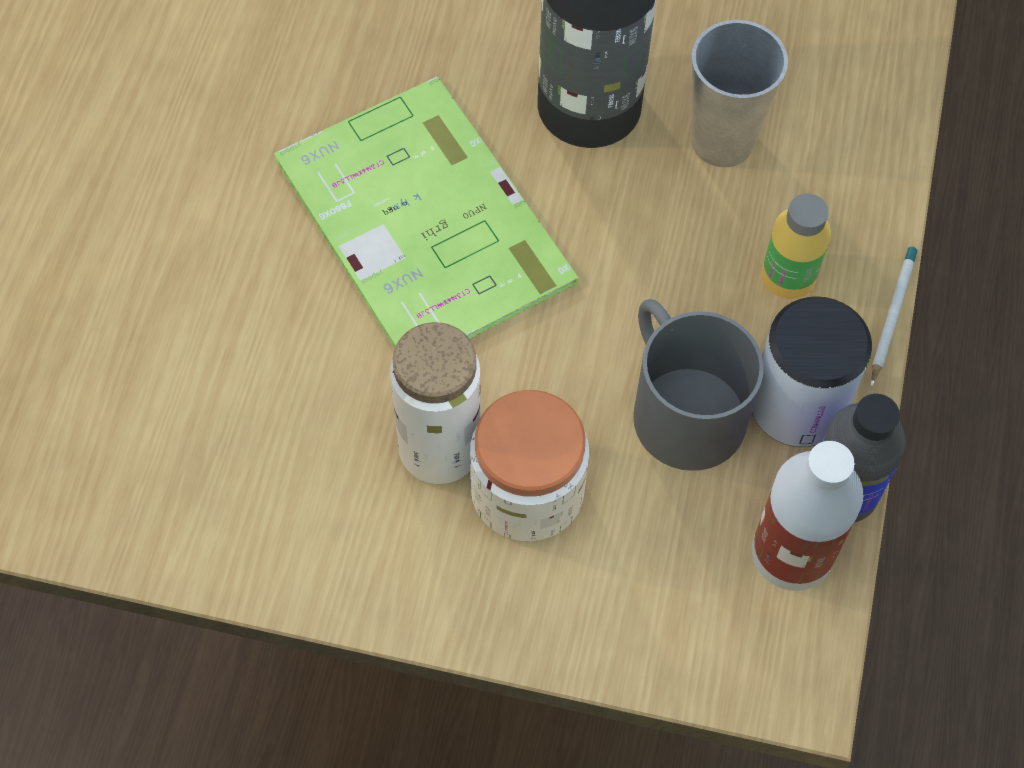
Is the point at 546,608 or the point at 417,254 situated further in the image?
the point at 417,254

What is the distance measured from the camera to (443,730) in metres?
2.13

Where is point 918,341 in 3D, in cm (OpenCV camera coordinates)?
(54.9, -5.7, 237.4)

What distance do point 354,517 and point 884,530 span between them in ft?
3.66

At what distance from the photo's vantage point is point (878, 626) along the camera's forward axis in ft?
7.20

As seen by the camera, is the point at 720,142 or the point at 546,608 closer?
the point at 546,608

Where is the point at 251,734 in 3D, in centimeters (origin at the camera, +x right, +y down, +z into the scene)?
(-31.5, 42.3, 212.2)

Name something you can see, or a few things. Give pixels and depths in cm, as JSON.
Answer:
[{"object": "cup", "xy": [739, 71], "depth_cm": 142.6}, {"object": "mug", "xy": [695, 382], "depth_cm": 136.0}]

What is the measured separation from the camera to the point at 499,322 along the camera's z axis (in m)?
1.39

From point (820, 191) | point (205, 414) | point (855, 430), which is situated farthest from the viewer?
point (820, 191)

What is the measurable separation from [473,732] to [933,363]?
2.607ft

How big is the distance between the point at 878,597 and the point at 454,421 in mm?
1130

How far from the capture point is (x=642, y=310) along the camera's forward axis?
1324mm

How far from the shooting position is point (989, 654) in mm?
2179

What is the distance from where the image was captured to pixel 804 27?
4.986 ft

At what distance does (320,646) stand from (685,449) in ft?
1.00

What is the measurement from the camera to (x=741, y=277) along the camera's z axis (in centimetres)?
140.7

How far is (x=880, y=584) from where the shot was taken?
221.8 cm
